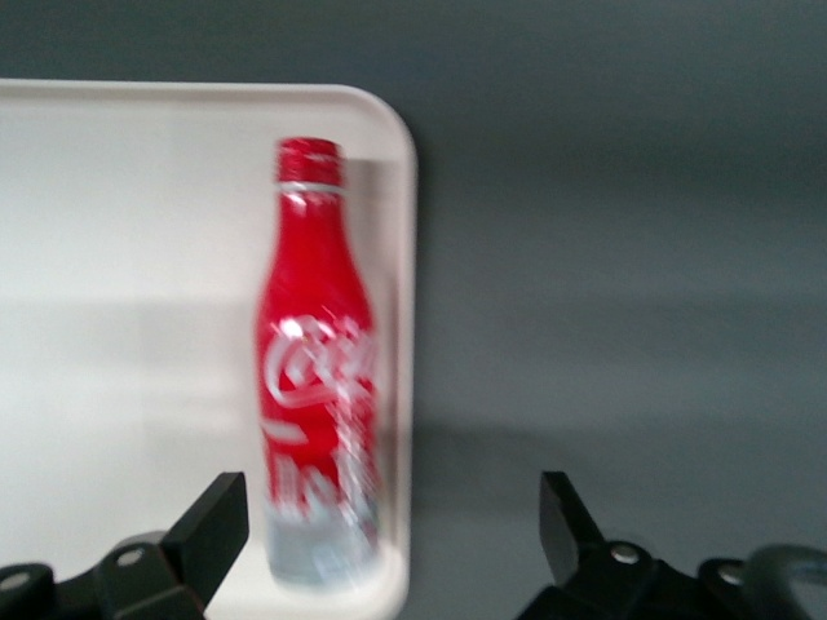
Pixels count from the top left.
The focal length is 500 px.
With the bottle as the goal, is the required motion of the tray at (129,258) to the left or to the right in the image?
Right.
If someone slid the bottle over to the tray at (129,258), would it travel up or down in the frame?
Up.
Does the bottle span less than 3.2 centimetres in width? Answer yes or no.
No.
